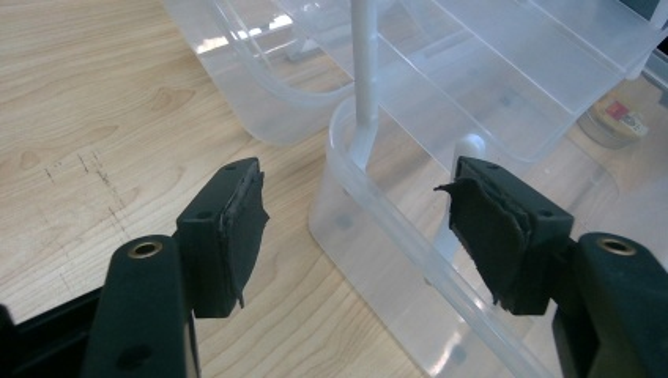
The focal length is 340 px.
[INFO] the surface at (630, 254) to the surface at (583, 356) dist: 0.022 m
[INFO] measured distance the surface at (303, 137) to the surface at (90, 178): 0.159 m
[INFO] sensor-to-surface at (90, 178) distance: 0.238 m
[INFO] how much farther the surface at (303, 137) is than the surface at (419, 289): 0.045 m
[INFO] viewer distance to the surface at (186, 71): 0.302 m
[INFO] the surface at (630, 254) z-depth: 0.066 m
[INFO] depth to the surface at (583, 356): 0.065 m
